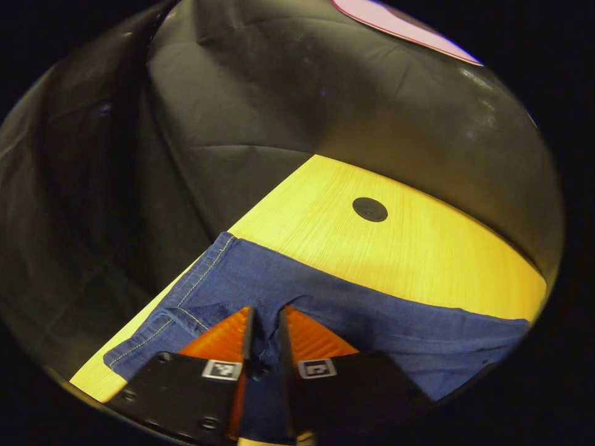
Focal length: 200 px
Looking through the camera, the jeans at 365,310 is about 14.7 cm away.
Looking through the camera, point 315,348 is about 7.8 cm away.
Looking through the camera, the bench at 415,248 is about 21.3 cm away.
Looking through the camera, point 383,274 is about 18.2 cm away.
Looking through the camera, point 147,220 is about 40.9 cm away.
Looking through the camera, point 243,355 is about 7.0 cm away.
